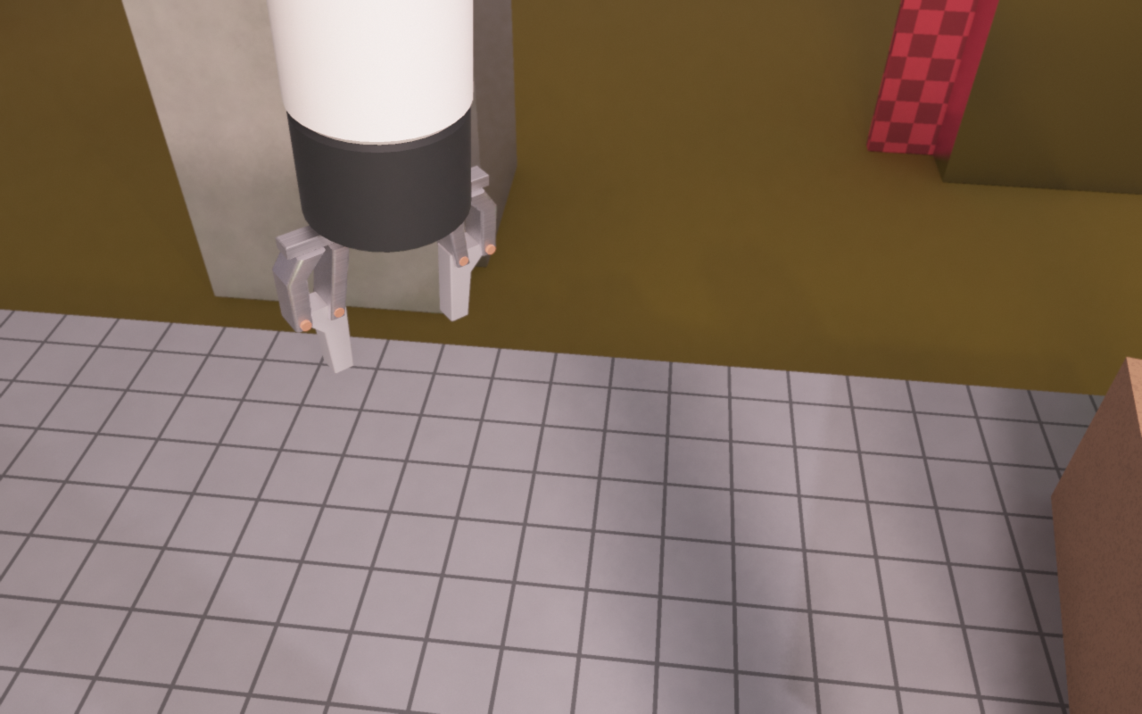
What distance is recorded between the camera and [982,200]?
2053mm

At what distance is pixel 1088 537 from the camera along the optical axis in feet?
1.70

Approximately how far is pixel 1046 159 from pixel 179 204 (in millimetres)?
1886

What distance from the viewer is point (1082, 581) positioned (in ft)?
1.68

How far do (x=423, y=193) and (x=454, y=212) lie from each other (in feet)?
0.07

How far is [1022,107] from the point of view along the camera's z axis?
1968 mm

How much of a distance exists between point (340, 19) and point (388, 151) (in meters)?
0.05

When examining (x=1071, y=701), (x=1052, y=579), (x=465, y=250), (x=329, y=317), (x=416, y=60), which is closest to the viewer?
(x=416, y=60)

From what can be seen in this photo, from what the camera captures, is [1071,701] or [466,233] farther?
[1071,701]

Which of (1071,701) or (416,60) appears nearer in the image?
(416,60)

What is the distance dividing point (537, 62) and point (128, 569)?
7.281ft

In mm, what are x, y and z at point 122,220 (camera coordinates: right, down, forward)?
(-947, -289, 1975)

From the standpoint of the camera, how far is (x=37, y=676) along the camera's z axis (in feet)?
1.65

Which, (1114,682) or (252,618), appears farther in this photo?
(252,618)

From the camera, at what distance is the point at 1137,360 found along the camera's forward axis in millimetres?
517

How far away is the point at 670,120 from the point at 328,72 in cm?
209.5

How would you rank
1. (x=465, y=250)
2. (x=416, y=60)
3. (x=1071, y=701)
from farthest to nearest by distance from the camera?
(x=1071, y=701), (x=465, y=250), (x=416, y=60)

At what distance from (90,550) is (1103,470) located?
23.17 inches

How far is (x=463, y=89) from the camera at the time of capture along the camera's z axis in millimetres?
335

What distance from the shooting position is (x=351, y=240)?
357 millimetres

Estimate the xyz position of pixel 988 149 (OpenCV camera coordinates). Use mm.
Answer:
(909, -452, 2039)

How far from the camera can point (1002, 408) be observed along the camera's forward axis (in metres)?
0.66

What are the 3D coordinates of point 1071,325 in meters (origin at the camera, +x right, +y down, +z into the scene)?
(0.930, -0.059, 1.736)
